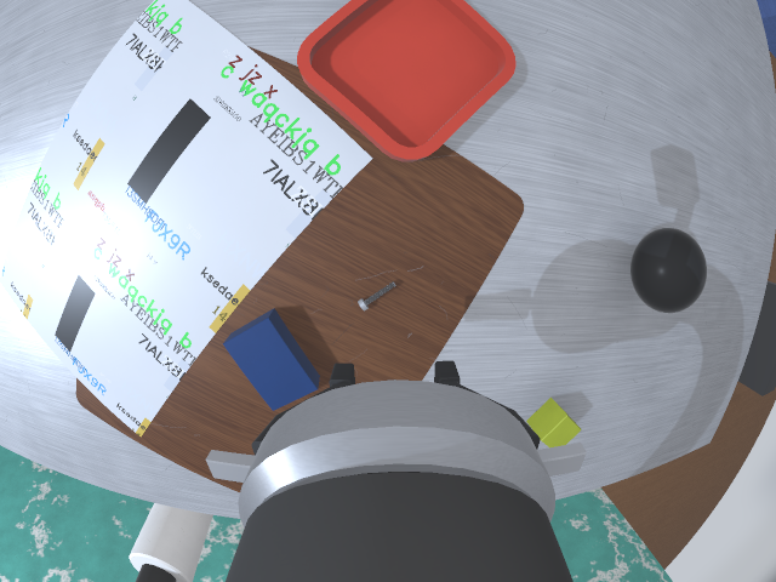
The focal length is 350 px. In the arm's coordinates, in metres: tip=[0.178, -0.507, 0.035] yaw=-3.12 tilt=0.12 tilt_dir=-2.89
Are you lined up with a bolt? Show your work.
Bolt: at (375, 296)
Spot straight below the gripper: (379, 317)
Offset right in the picture ≈ -0.002 m
Offset up in the picture ≈ 0.016 m
Picture right, in the arm's axes = (cos(yaw), sin(yaw)) = (cos(-3.12), sin(-3.12)) = (-1.000, -0.022)
Picture up, in the arm's axes = (-sin(yaw), cos(yaw)) = (0.022, -1.000)
Move = offset right · picture right + offset up · picture up = -0.002 · (-1.000, -0.022) + 0.016 · (0.022, -1.000) = (0.002, -0.016) m
Goal = tip + move = (0.178, -0.507) + (0.002, -0.016) = (0.180, -0.523) m
Length of the move = √(0.002² + (-0.016)²) = 0.016 m
Lined up (within 0.02 m)? 0.016 < 0.02, so yes
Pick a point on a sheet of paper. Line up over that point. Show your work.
Sheet of paper: at (166, 204)
Spot straight below the gripper: (379, 317)
Offset right in the picture ≈ -0.136 m
Offset up in the picture ≈ 0.085 m
Picture right, in the arm's axes = (cos(yaw), sin(yaw)) = (cos(-3.12), sin(-3.12)) = (-1.000, -0.022)
Picture up, in the arm's axes = (-sin(yaw), cos(yaw)) = (0.022, -1.000)
Move = offset right · picture right + offset up · picture up = -0.136 · (-1.000, -0.022) + 0.085 · (0.022, -1.000) = (0.138, -0.082) m
Goal = tip + move = (0.178, -0.507) + (0.138, -0.082) = (0.316, -0.589) m
Length of the move = √(0.138² + (-0.082)²) = 0.161 m
Lined up before the move (within 0.02 m)? 0.161 ≥ 0.02, so no
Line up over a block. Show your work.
Block: at (273, 360)
Spot straight below the gripper: (379, 317)
Offset right in the picture ≈ -0.068 m
Offset up in the picture ≈ -0.018 m
Picture right, in the arm's axes = (cos(yaw), sin(yaw)) = (cos(-3.12), sin(-3.12)) = (-1.000, -0.022)
Picture up, in the arm's axes = (-sin(yaw), cos(yaw)) = (0.022, -1.000)
Move = offset right · picture right + offset up · picture up = -0.068 · (-1.000, -0.022) + (-0.018) · (0.022, -1.000) = (0.068, 0.019) m
Goal = tip + move = (0.178, -0.507) + (0.068, 0.019) = (0.246, -0.488) m
Length of the move = √(0.068² + 0.019²) = 0.071 m
Lined up before the move (within 0.02 m)? 0.071 ≥ 0.02, so no
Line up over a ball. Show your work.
Ball: at (668, 270)
Spot straight below the gripper: (379, 317)
Offset right in the picture ≈ 0.198 m
Offset up in the picture ≈ 0.036 m
Picture right, in the arm's axes = (cos(yaw), sin(yaw)) = (cos(-3.12), sin(-3.12)) = (-1.000, -0.022)
Picture up, in the arm's axes = (-sin(yaw), cos(yaw)) = (0.022, -1.000)
Move = offset right · picture right + offset up · picture up = 0.198 · (-1.000, -0.022) + 0.036 · (0.022, -1.000) = (-0.197, -0.040) m
Goal = tip + move = (0.178, -0.507) + (-0.197, -0.040) = (-0.019, -0.547) m
Length of the move = √((-0.197)² + (-0.040)²) = 0.201 m
Lined up before the move (within 0.02 m)? 0.201 ≥ 0.02, so no
